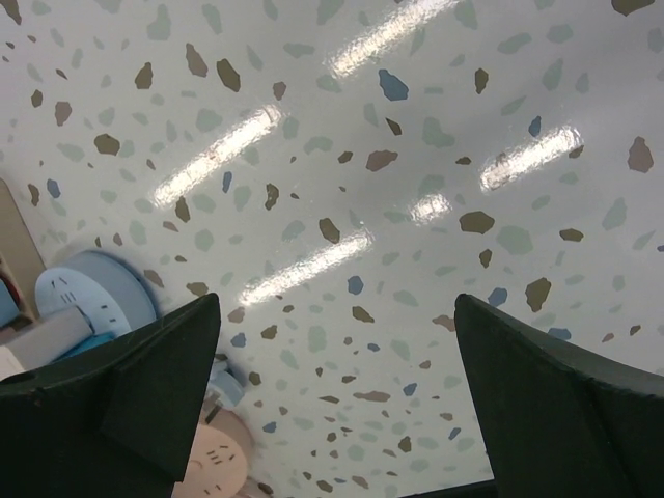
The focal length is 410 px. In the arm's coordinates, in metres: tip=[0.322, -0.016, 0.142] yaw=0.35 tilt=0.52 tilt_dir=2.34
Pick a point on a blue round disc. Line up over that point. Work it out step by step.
Blue round disc: pixel (93, 291)
Going straight down, the gripper lands at: (384, 203)
Error right in the image: about -0.220 m
Error up in the image: about -0.074 m
Image right, in the arm's axes = (cos(yaw), sin(yaw)) = (cos(0.35), sin(0.35)) = (0.939, 0.343)
Image up, in the arm's axes = (-sin(yaw), cos(yaw)) = (-0.343, 0.939)
Move = error right * image right + error up * image up = -0.220 * (0.939, 0.343) + (-0.074) * (-0.343, 0.939) = (-0.181, -0.145) m
Goal = tip + move = (0.322, -0.016) + (-0.181, -0.145) = (0.141, -0.161) m
Distance to move = sqrt((-0.181)^2 + (-0.145)^2) = 0.232 m
Lined up before the move (within 0.02 m)? 0.232 >= 0.02, so no
